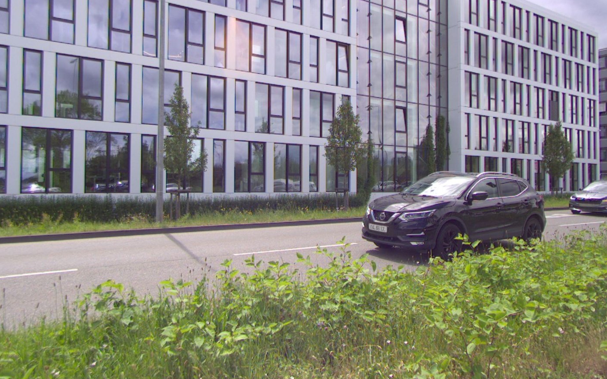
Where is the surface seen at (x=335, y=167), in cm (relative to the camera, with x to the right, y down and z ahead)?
(178, -120, 2395)

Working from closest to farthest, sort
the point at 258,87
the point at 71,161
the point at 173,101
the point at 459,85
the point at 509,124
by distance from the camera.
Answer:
the point at 173,101 → the point at 71,161 → the point at 258,87 → the point at 459,85 → the point at 509,124

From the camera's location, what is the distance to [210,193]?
79.4 ft

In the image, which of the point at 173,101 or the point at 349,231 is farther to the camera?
the point at 173,101

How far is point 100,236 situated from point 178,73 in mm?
15524

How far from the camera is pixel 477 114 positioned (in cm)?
3860

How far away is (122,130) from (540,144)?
31.9 metres

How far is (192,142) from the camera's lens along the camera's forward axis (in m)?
18.0

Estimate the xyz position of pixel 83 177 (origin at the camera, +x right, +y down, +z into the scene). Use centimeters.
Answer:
(-1086, -58, 2051)

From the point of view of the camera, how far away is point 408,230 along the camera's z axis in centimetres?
840

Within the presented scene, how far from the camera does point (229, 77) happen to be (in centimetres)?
2473

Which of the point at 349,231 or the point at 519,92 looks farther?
the point at 519,92

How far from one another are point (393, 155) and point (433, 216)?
2690 cm

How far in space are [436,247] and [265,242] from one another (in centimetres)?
352

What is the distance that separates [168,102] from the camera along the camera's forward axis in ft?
60.7

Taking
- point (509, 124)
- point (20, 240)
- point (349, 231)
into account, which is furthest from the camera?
point (509, 124)

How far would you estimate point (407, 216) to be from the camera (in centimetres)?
840

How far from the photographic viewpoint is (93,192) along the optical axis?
20471 millimetres

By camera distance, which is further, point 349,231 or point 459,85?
point 459,85

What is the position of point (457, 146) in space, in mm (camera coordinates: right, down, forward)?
(13045, -3504, 37019)

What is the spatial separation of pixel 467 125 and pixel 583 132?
67.7 ft

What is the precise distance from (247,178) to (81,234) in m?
16.1

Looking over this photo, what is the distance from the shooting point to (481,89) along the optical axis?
38625mm
